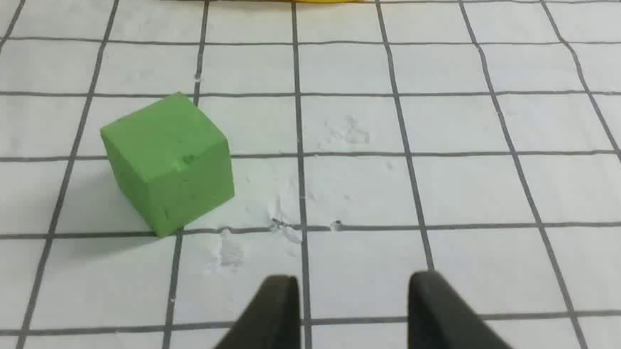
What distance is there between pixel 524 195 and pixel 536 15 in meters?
0.138

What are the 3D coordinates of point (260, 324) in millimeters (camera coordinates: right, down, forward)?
(-7, 22, 96)

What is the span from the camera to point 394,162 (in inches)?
11.00

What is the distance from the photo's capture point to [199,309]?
0.755 ft

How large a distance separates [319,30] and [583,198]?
159mm

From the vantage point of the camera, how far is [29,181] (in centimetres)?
26.7

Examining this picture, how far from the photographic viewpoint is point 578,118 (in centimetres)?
30.2

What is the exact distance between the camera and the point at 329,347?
8.71 inches

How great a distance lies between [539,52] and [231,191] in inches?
7.26

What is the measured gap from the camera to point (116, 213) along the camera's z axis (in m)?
0.257

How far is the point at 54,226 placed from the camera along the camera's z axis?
9.96 inches

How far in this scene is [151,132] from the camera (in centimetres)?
23.9

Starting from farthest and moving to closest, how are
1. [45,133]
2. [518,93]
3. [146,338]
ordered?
[518,93], [45,133], [146,338]

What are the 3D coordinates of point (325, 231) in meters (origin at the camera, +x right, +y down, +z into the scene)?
(0.006, 0.022, 0.253)

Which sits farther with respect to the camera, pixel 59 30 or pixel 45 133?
pixel 59 30

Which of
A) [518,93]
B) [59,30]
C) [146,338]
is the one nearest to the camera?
[146,338]

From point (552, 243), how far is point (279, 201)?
10.9 centimetres

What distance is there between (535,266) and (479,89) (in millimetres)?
103

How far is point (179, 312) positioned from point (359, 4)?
0.209m

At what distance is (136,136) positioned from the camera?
238mm

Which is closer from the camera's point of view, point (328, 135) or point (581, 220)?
point (581, 220)

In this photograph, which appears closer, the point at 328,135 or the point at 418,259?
the point at 418,259

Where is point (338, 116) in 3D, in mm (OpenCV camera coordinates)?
(13, -27, 298)
